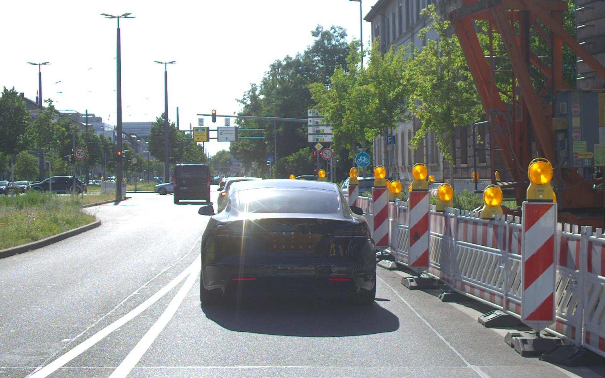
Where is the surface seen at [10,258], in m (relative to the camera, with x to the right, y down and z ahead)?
(-4.98, 1.25, 18.51)

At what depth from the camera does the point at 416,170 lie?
61862 mm

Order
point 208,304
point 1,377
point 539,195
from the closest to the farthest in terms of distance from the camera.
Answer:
point 1,377 < point 208,304 < point 539,195

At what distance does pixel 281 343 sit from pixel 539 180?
7.02m

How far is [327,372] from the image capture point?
8416 mm

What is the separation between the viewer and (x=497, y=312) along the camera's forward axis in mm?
12172

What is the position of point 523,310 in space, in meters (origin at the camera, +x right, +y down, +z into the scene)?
(2.15, 1.20, 10.41)

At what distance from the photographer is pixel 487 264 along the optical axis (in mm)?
11961

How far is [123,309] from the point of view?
1203 centimetres

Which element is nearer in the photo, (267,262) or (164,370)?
(164,370)

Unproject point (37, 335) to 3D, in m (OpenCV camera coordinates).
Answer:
(-2.42, 1.38, 9.92)

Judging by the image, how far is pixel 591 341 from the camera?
8.82 meters

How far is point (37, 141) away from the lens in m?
50.2

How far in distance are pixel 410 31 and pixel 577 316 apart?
55.3 meters

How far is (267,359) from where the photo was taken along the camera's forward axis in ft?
29.2

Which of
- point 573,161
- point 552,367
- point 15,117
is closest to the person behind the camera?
point 552,367

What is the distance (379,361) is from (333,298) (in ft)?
7.48

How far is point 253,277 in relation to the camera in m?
11.1

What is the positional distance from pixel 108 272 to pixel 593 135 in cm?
744

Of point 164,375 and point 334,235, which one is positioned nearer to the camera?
point 164,375

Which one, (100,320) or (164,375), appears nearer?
(164,375)

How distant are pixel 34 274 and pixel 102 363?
7619mm

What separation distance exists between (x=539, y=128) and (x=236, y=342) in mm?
7520
